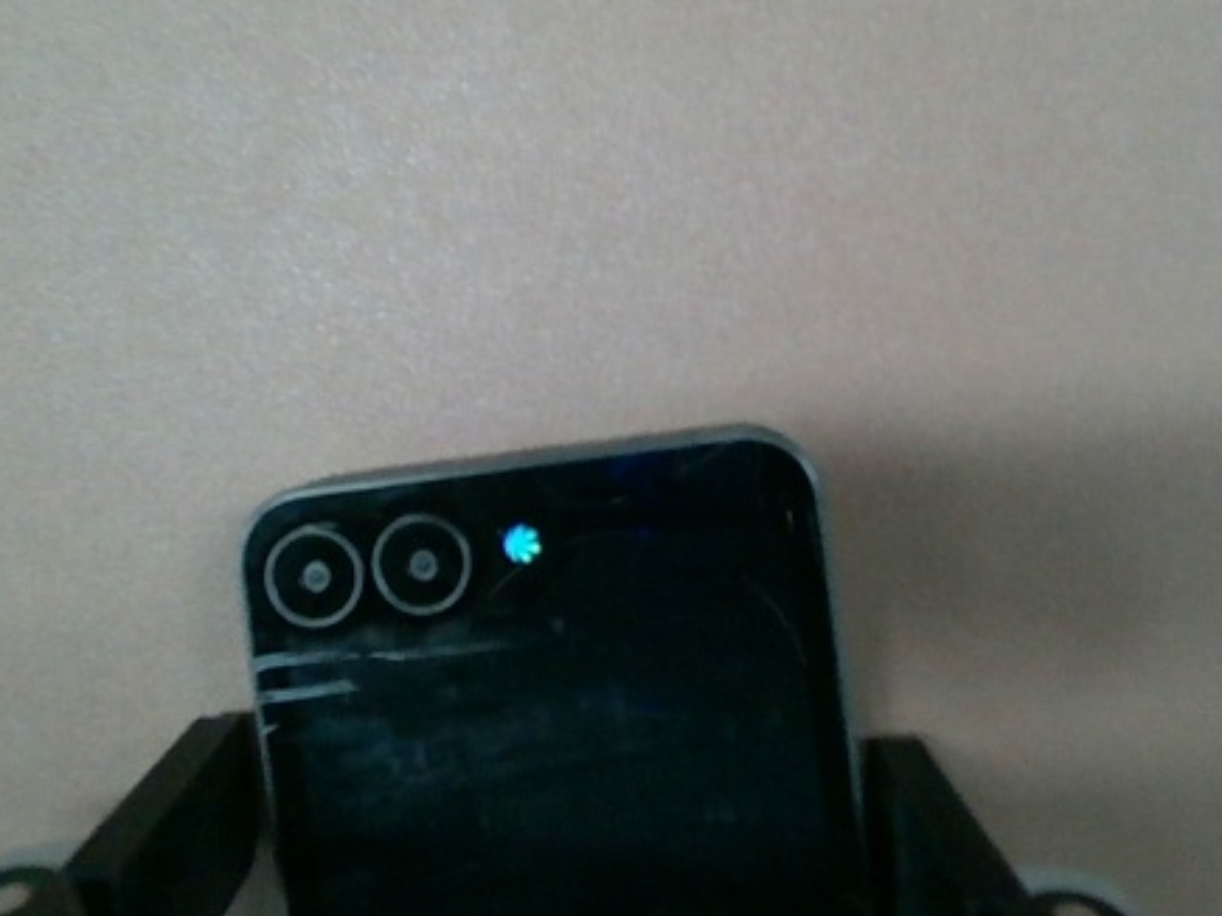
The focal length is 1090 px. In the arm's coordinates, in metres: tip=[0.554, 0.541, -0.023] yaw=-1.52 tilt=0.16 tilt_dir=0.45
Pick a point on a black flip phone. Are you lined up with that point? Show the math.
Black flip phone: at (552, 746)
Going straight down, the gripper lands at: (570, 754)
Error right in the image ≈ 0.003 m
Error up in the image ≈ 0.012 m
Image right, in the arm's axes = (cos(yaw), sin(yaw)) = (cos(-1.52), sin(-1.52)) = (0.051, -0.999)
Image up, in the arm's axes = (-sin(yaw), cos(yaw)) = (0.999, 0.051)
Move = error right * image right + error up * image up = 0.003 * (0.051, -0.999) + 0.012 * (0.999, 0.051) = (0.012, -0.002) m
Goal = tip + move = (0.554, 0.541) + (0.012, -0.002) = (0.566, 0.539) m
Length of the move = sqrt(0.012^2 + (-0.002)^2) = 0.012 m
Lined up (within 0.02 m)? 0.012 < 0.02, so yes
